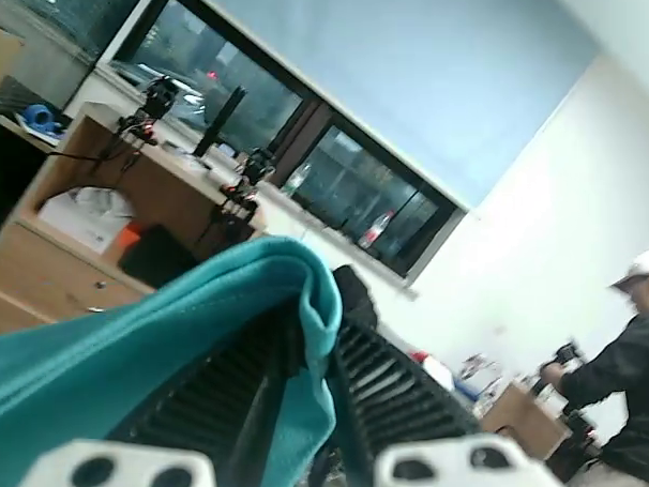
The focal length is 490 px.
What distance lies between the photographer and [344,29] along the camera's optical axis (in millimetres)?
2124

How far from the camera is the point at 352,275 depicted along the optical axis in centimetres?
222.1

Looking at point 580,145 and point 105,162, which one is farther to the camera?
point 580,145

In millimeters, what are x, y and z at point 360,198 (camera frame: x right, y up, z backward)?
(180, 225, -2428)

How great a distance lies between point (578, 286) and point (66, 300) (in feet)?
7.979

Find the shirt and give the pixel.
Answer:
[116,350]

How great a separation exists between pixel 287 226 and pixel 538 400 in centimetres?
128.5

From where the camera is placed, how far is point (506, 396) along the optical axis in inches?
74.75

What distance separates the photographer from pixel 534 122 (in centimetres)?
233.5

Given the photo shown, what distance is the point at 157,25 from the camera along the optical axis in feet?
6.900

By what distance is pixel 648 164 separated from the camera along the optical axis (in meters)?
2.507

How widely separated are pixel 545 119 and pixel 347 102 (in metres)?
0.966

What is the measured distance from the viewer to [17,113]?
1.644 meters

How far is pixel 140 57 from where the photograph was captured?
2.126 metres

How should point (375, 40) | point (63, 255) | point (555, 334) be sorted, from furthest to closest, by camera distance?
1. point (555, 334)
2. point (375, 40)
3. point (63, 255)

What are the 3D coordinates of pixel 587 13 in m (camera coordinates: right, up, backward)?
(1.194, 1.046, -2.199)

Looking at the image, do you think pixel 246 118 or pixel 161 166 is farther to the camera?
pixel 246 118

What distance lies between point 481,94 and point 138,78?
1.550 meters
